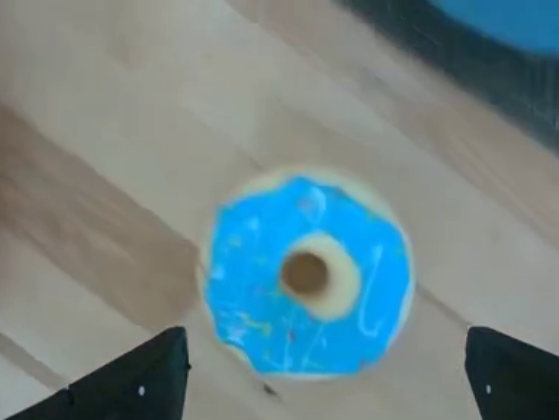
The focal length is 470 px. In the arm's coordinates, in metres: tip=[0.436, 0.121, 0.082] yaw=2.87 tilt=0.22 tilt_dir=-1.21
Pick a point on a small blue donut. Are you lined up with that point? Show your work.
Small blue donut: pixel (296, 346)
Going straight down, the gripper lands at: (336, 283)
Gap right in the image ≈ -0.014 m
Gap up in the image ≈ -0.024 m
Image right, in the arm's axes = (cos(yaw), sin(yaw)) = (cos(2.87), sin(2.87)) = (-0.963, 0.268)
Image up, in the arm's axes = (-sin(yaw), cos(yaw)) = (-0.268, -0.963)
Move = gap right · image right + gap up · image up = -0.014 · (-0.963, 0.268) + (-0.024) · (-0.268, -0.963) = (0.020, 0.019) m
Goal = tip + move = (0.436, 0.121) + (0.020, 0.019) = (0.456, 0.140) m
Distance to move = √(0.020² + 0.019²) = 0.028 m
Lined up (within 0.02 m)? 0.028 ≥ 0.02, so no
